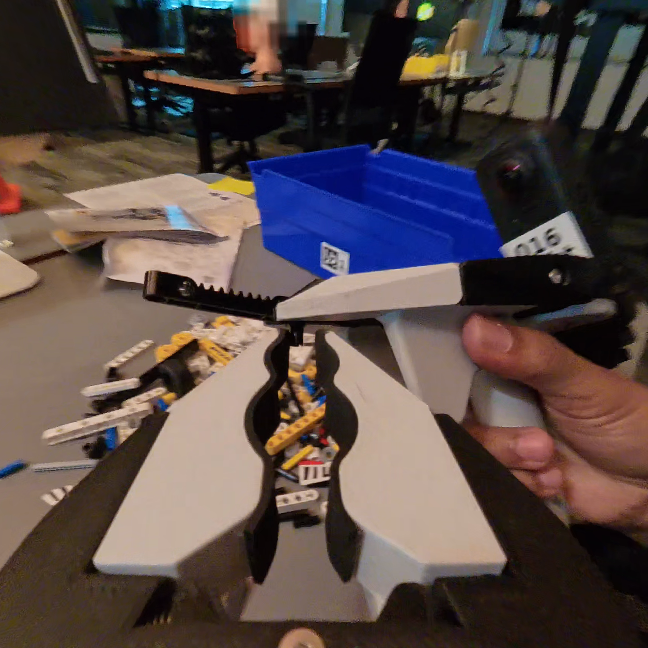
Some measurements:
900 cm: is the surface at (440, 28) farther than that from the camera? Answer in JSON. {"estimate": false}
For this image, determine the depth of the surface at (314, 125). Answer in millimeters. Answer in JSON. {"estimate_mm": 2354}
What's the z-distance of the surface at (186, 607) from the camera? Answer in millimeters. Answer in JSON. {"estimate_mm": 53}
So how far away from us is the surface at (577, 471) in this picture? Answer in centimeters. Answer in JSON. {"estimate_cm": 18.8}
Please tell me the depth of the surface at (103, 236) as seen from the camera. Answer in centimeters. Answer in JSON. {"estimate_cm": 48.0}
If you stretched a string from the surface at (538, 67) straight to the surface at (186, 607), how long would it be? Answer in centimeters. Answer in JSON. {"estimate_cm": 629.2}
